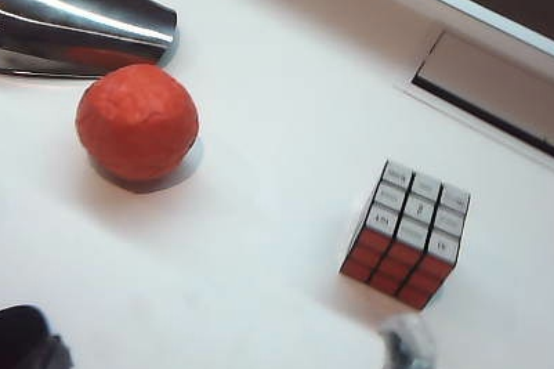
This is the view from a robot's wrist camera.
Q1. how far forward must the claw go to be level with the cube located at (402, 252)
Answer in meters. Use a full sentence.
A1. Only counting the approach direction, the cube located at (402, 252) is forward of the fingertip plane by 0.21 meters.

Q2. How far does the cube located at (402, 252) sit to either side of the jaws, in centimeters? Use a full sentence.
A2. The left/right gap between the gripper fingers and the cube located at (402, 252) measures 7 centimeters to the right.

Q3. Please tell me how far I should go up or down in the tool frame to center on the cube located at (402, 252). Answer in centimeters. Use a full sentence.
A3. The TCP, moving up or down in the tool frame to center on the cube located at (402, 252), needs to go 19 centimeters down.

